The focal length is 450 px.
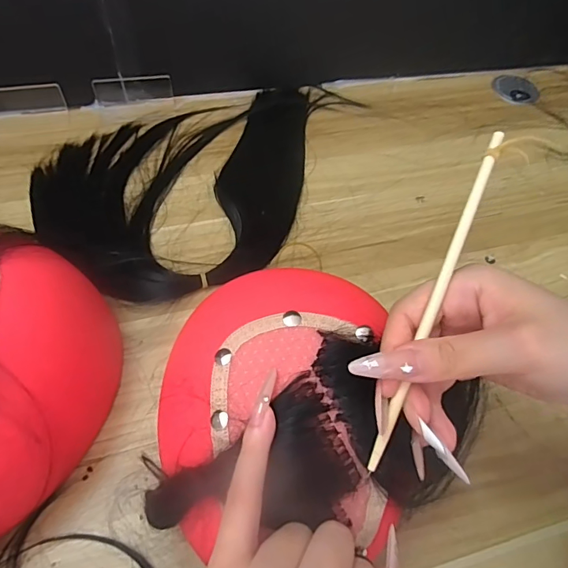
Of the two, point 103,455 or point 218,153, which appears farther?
point 218,153

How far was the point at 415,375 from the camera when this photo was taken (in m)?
0.21

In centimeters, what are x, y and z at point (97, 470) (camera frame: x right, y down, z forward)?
(-12.7, 12.7, 30.8)

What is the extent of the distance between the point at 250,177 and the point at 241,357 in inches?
10.28

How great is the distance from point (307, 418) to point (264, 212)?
9.89 inches

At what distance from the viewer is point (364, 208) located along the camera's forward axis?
449 millimetres

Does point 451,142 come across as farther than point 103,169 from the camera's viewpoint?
Yes

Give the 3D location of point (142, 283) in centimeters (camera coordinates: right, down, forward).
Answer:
(-12.1, 0.0, 38.6)

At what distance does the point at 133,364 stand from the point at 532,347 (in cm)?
27.5

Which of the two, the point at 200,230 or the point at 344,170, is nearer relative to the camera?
the point at 200,230

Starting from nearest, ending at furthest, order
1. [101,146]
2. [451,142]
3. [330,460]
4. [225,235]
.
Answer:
[330,460]
[225,235]
[101,146]
[451,142]

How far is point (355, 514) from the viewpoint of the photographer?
216 mm

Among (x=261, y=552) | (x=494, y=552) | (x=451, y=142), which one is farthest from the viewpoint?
(x=451, y=142)

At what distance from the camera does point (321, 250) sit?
41.9 cm

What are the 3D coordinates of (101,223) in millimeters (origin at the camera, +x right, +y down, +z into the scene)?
(-168, -56, 416)

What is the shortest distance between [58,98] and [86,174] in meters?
0.10

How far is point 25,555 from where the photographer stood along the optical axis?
277 mm

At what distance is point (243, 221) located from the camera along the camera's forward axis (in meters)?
0.42

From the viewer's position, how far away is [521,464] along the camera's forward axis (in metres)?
0.33

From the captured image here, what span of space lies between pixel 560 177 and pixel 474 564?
404 mm

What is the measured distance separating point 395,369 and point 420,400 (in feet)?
0.08

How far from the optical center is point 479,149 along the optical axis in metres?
0.51

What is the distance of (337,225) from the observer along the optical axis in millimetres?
437
